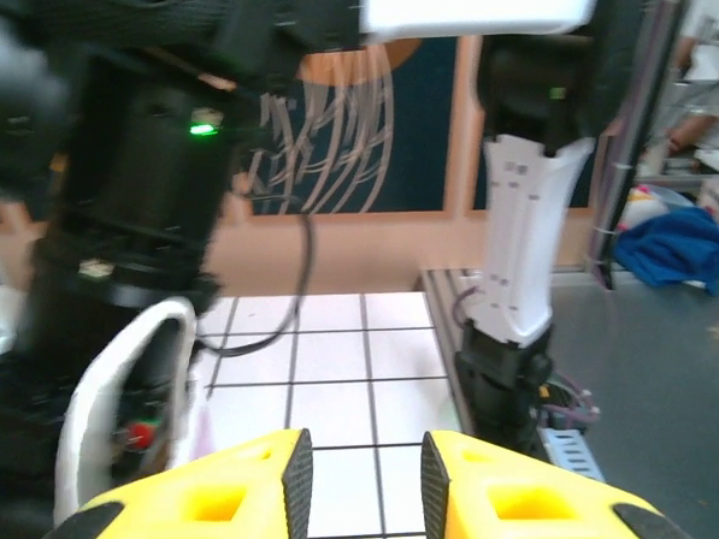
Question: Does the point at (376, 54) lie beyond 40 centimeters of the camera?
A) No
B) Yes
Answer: B

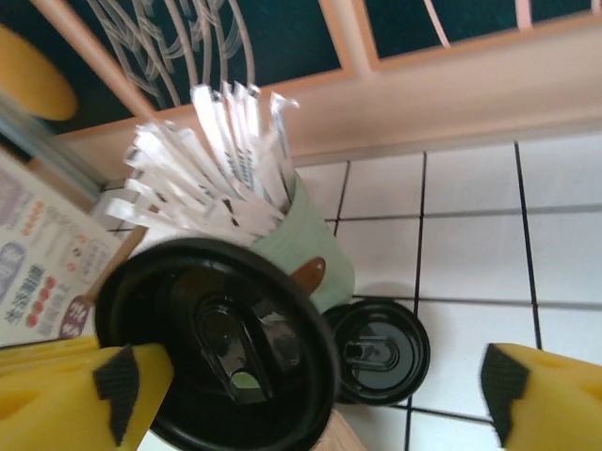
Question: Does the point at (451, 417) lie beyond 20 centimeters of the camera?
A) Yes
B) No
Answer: A

